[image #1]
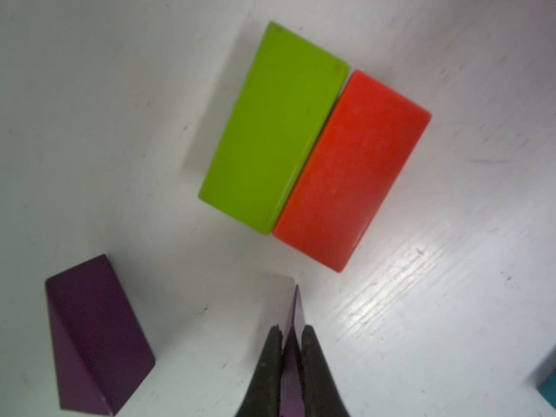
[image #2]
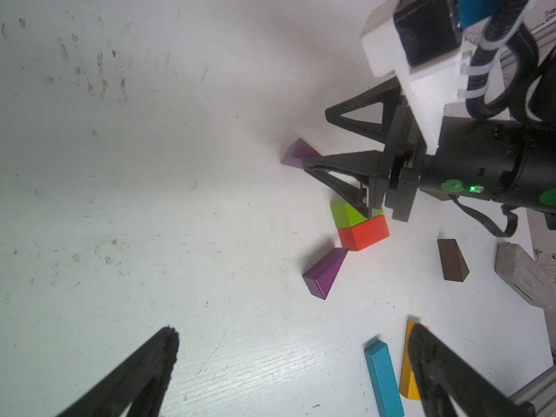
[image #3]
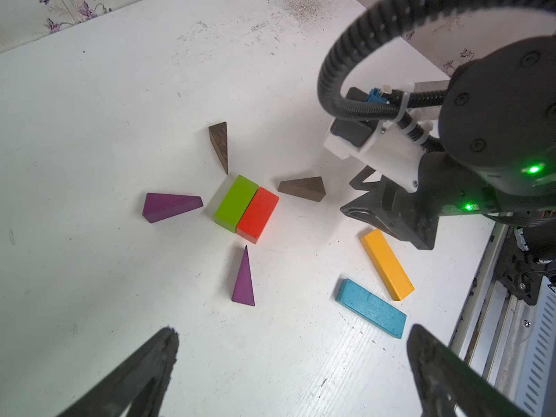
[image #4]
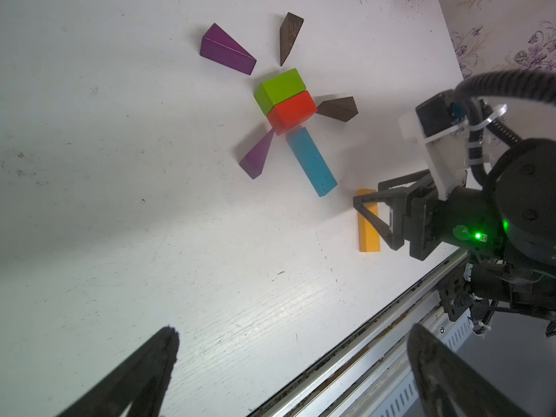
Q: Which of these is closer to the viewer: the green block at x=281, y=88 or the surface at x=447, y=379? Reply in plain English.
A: It's the surface at x=447, y=379.
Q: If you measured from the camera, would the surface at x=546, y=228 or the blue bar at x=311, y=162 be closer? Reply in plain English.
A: The surface at x=546, y=228 is closer.
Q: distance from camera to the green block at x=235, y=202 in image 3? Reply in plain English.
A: 11.5 inches or so.
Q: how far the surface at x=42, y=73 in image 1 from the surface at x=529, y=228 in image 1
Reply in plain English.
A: 9.2 inches or so.
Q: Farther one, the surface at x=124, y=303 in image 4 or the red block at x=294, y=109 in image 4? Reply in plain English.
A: The red block at x=294, y=109 in image 4, it's more distant.
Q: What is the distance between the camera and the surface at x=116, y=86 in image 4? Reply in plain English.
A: 9.9 inches, roughly.
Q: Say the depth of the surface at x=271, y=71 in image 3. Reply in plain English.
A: Roughly 16.3 inches.
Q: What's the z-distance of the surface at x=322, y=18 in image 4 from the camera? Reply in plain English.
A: The surface at x=322, y=18 in image 4 sits about 15.0 inches away.
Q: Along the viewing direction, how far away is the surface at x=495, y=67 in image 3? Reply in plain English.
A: I'd say 4.0 inches.
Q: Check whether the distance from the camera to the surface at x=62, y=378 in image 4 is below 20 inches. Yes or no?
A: Yes.
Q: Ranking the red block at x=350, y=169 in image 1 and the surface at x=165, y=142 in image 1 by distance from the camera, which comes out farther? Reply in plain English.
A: the surface at x=165, y=142 in image 1
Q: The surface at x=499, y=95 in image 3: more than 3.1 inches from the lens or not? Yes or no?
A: Yes.
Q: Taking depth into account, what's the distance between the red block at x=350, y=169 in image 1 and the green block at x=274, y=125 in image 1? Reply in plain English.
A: I'd say 1.1 inches.
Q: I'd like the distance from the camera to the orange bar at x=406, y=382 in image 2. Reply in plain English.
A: 12.2 inches from the camera.
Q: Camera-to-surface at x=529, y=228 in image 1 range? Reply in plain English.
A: Roughly 3.8 inches from the viewpoint.
